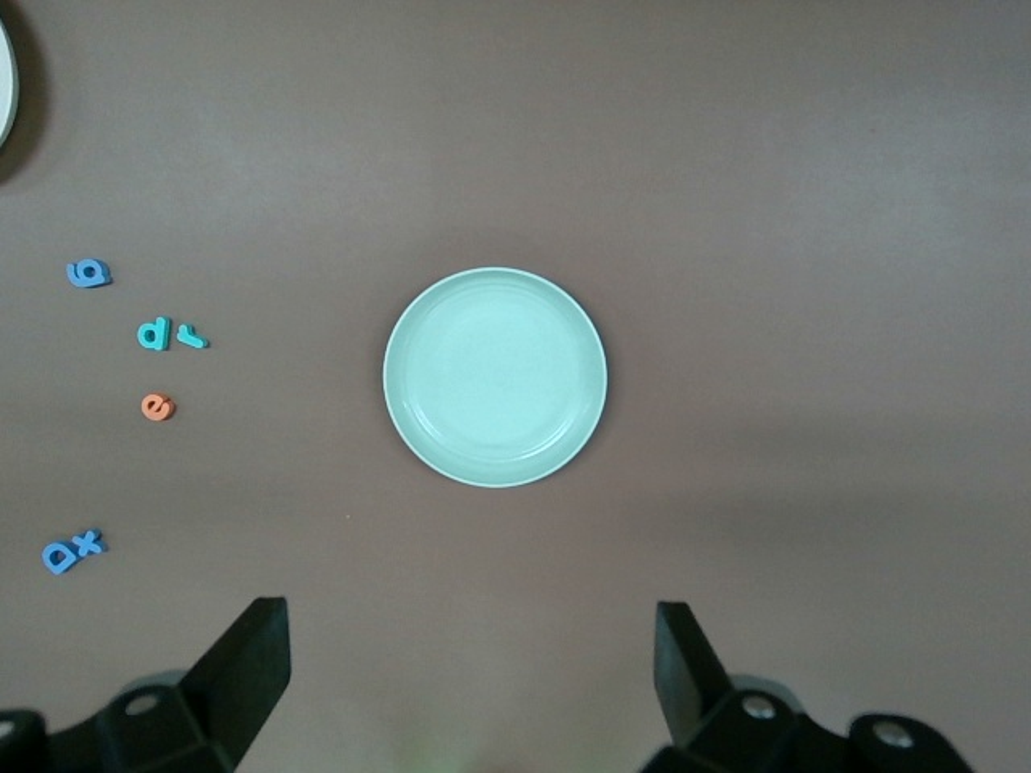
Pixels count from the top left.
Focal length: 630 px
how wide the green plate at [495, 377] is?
Approx. 0.198 meters.
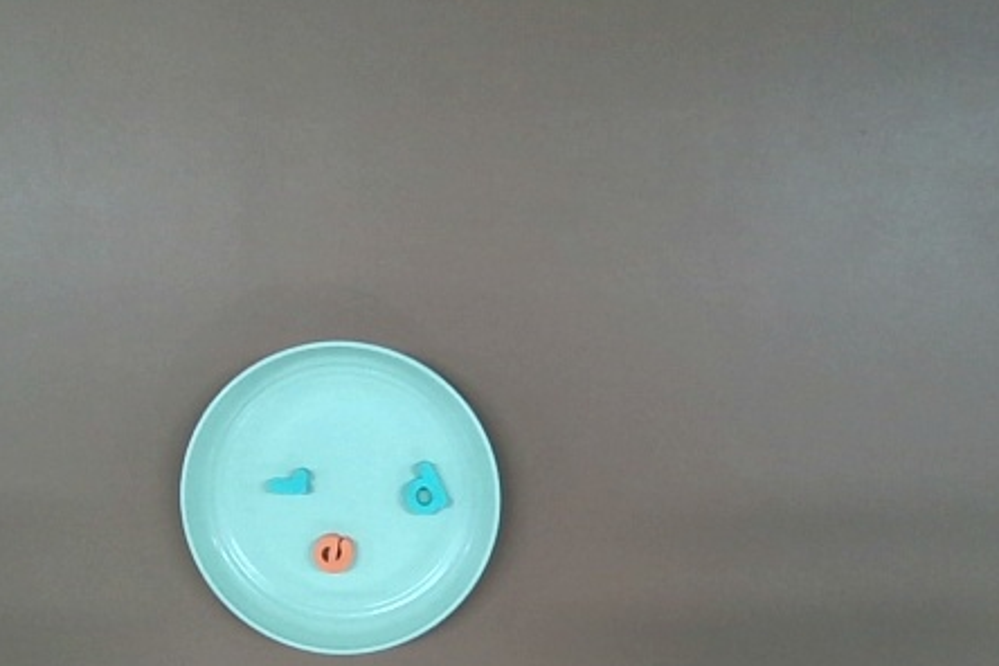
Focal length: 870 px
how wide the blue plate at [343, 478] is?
Approx. 0.198 meters.
